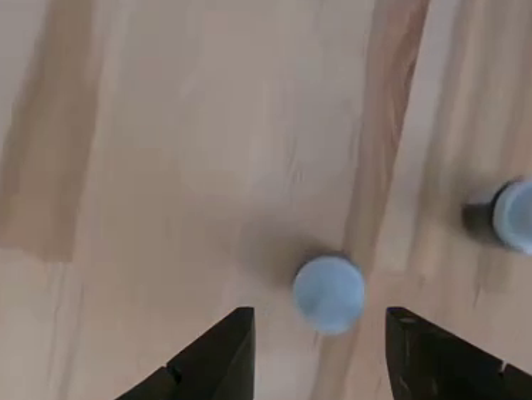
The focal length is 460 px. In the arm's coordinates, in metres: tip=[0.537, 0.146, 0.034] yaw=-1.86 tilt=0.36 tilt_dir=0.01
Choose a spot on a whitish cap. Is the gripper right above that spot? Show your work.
Whitish cap: pixel (329, 293)
Where the gripper would land: (323, 325)
Gap right in the image ≈ 0.002 m
Gap up in the image ≈ 0.009 m
Image right, in the arm's axes = (cos(yaw), sin(yaw)) = (cos(-1.86), sin(-1.86)) = (-0.285, -0.958)
Image up, in the arm's axes = (-sin(yaw), cos(yaw)) = (0.958, -0.285)
Move = gap right × image right + gap up × image up = 0.002 × (-0.285, -0.958) + 0.009 × (0.958, -0.285) = (0.008, -0.004) m
Goal = tip + move = (0.537, 0.146) + (0.008, -0.004) = (0.545, 0.142) m
Length of the move = √(0.008² + (-0.004)²) = 0.009 m
Lined up (within 0.02 m)? 0.009 < 0.02, so yes
